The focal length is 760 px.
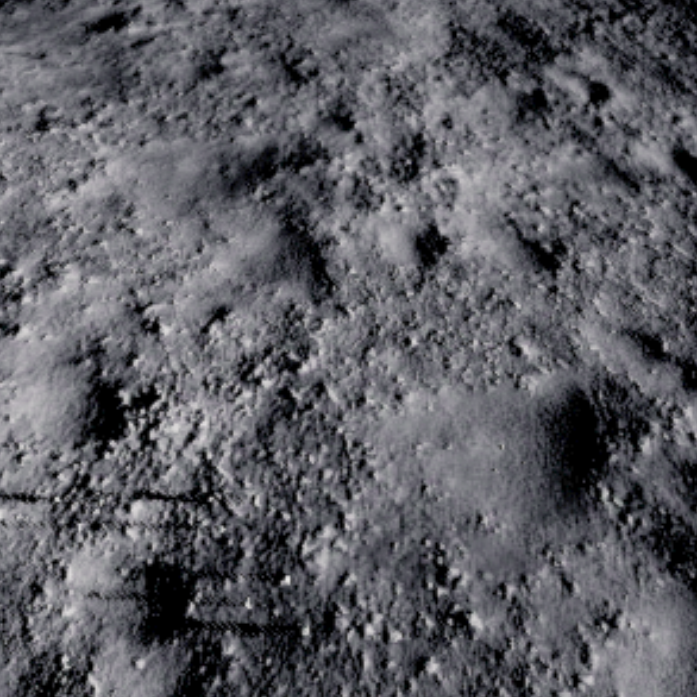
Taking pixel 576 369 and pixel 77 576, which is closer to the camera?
pixel 77 576

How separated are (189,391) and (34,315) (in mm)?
1329

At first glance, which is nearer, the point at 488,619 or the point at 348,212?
the point at 488,619

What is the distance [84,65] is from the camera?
8.81 meters

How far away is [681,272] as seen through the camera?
7047 millimetres

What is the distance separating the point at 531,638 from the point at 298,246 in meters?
3.70

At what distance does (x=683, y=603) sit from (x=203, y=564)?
2.62 metres

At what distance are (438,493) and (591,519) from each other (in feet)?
3.00

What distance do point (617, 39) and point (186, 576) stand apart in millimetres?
11050

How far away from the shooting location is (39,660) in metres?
3.65

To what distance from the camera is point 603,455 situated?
5.07 meters

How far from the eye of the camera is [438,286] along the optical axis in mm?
6360

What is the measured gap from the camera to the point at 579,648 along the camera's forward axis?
399 cm

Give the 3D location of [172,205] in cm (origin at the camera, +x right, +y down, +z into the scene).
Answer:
(-159, -129, 675)

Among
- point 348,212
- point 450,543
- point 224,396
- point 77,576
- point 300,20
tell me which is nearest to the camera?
point 77,576

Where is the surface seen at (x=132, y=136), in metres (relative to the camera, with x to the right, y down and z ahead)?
(-2.22, -2.18, 7.63)

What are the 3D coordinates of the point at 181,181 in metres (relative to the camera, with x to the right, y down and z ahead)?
(-1.58, -1.58, 7.08)

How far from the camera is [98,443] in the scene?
15.1ft

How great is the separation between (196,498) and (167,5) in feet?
27.8

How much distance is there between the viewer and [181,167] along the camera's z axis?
23.9 ft

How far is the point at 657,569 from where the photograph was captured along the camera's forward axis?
442cm

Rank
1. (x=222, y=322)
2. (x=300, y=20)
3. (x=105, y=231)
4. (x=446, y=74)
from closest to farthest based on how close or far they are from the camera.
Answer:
1. (x=222, y=322)
2. (x=105, y=231)
3. (x=446, y=74)
4. (x=300, y=20)

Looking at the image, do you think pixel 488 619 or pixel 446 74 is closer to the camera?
pixel 488 619
